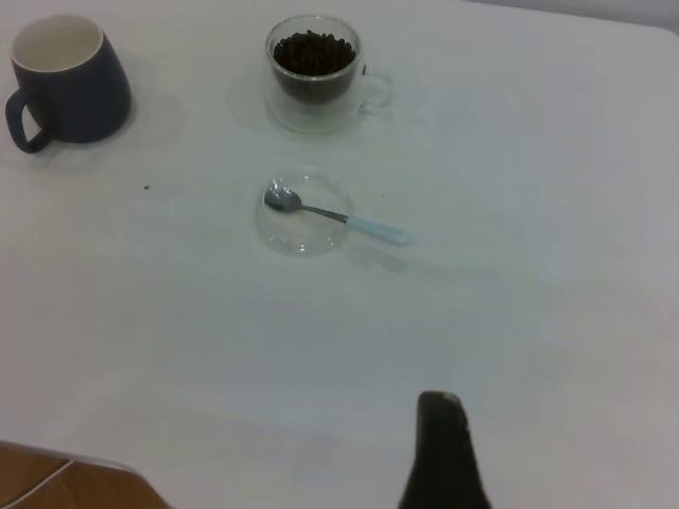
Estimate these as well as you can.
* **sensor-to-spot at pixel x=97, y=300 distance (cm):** 52.5
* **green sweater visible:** N
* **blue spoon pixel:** x=328, y=214
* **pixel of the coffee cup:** x=315, y=68
